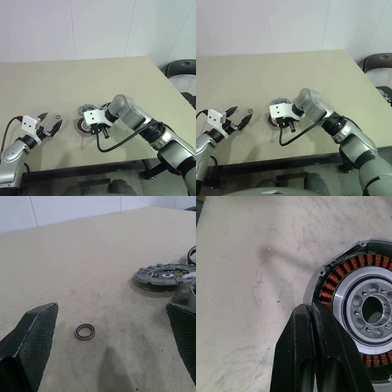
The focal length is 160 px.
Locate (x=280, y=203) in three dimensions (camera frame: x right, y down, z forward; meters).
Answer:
(-0.012, -0.081, 0.142)

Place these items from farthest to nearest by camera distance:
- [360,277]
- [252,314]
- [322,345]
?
1. [252,314]
2. [360,277]
3. [322,345]

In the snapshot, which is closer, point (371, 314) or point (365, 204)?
point (371, 314)

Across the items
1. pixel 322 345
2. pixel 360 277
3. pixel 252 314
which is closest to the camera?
pixel 322 345

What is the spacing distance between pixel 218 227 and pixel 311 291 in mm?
98

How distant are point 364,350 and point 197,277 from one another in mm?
137

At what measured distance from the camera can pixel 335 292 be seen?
0.354ft

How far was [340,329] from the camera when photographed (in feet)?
0.226

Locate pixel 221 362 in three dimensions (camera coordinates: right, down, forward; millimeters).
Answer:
(-57, 54, 125)

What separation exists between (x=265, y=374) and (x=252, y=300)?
60 millimetres

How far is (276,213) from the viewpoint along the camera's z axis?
0.462ft

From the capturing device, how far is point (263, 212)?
5.51 inches

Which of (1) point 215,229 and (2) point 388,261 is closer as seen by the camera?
(2) point 388,261

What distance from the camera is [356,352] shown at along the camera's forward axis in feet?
0.197

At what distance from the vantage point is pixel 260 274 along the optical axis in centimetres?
13.5

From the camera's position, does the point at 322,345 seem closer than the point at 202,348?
Yes

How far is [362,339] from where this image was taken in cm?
10.5

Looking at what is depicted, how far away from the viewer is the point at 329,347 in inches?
2.38

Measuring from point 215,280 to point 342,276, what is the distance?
0.326 ft

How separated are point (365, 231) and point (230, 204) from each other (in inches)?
4.83

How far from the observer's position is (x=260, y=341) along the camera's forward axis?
5.08 inches

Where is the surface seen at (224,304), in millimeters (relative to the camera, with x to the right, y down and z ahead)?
(-57, 9, 130)

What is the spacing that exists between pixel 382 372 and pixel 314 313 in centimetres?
6.7
